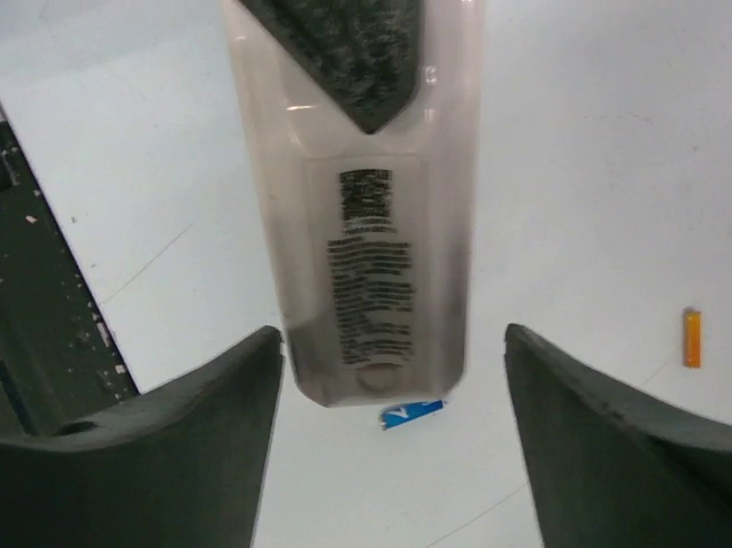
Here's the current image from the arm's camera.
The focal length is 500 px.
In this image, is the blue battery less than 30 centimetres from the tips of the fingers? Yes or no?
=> yes
